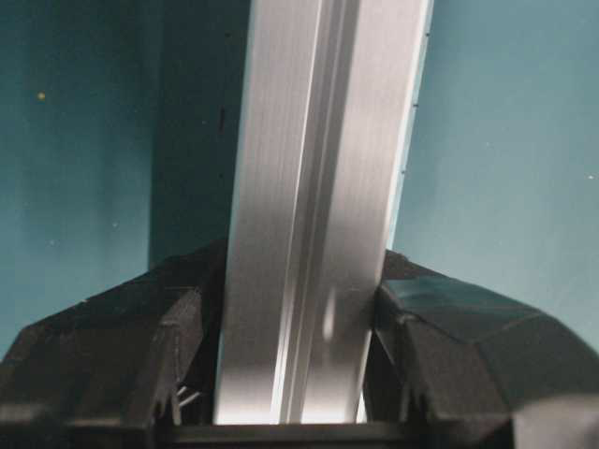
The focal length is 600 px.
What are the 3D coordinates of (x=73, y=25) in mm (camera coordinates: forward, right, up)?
(161, -58, 53)

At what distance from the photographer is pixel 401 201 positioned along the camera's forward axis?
0.177 metres

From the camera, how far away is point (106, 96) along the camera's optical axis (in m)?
0.166

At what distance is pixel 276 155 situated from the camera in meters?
0.107

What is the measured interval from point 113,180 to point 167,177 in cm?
1.6

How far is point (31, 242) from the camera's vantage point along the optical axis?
178 millimetres

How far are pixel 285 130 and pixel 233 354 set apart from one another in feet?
0.143

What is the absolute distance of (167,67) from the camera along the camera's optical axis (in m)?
0.164

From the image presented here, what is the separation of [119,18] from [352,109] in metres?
0.087

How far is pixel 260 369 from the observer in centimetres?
11.5

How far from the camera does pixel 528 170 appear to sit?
6.88 inches

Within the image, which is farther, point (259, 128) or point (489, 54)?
point (489, 54)

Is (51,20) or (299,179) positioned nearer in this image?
(299,179)

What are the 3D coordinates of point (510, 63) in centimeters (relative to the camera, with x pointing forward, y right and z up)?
(16.7, 6.2, 4.4)

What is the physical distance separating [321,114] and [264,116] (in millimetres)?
10

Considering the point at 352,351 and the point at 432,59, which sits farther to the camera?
the point at 432,59

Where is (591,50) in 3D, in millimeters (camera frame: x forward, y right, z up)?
(166, 85, 48)

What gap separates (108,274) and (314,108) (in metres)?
0.102

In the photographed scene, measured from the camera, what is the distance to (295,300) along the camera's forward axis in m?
0.115

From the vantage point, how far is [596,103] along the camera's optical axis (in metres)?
0.170

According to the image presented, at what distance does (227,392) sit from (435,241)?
9.0 centimetres
